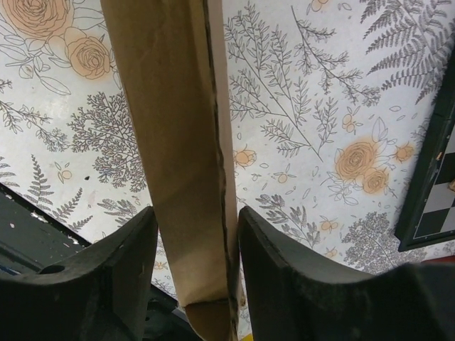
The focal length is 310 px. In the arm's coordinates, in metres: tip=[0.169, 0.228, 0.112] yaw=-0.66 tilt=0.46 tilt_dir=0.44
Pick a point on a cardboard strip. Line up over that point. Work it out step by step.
Cardboard strip: at (166, 32)
Spot straight below the gripper: (197, 211)
Error right in the picture ≈ -0.014 m
Error up in the picture ≈ 0.080 m
Picture right, in the arm's axes = (cos(yaw), sin(yaw)) = (cos(-0.66), sin(-0.66)) = (0.790, -0.613)
Picture up, in the arm's axes = (-sin(yaw), cos(yaw)) = (0.613, 0.790)
Move = error right × picture right + error up × picture up = -0.014 × (0.790, -0.613) + 0.080 × (0.613, 0.790) = (0.038, 0.072) m
New position = tip + move = (0.169, 0.228) + (0.038, 0.072) = (0.207, 0.300) m
Distance to move = √(0.038² + 0.072²) = 0.081 m
Already lined up (within 0.02 m)? 0.081 ≥ 0.02, so no
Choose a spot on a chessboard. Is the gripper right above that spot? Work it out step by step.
Chessboard: at (438, 220)
Spot straight below the gripper: (197, 211)
Error right in the picture ≈ 0.292 m
Error up in the picture ≈ -0.117 m
Picture right, in the arm's axes = (cos(yaw), sin(yaw)) = (cos(-0.66), sin(-0.66)) = (0.790, -0.613)
Picture up, in the arm's axes = (-sin(yaw), cos(yaw)) = (0.613, 0.790)
Move = error right × picture right + error up × picture up = 0.292 × (0.790, -0.613) + (-0.117) × (0.613, 0.790) = (0.159, -0.271) m
New position = tip + move = (0.169, 0.228) + (0.159, -0.271) = (0.328, -0.043) m
Distance to move = √(0.159² + (-0.271)²) = 0.314 m
Lined up (within 0.02 m)? 0.314 ≥ 0.02, so no
